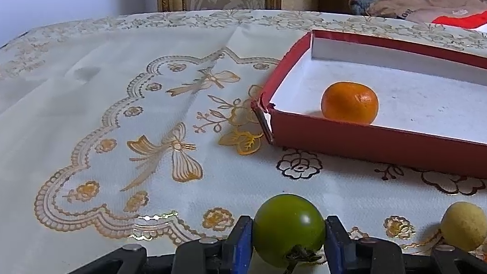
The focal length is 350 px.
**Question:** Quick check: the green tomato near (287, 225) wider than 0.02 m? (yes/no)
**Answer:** yes

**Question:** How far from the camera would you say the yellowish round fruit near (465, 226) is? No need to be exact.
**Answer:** 0.17 m

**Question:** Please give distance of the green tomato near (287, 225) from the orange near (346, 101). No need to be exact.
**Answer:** 0.14 m

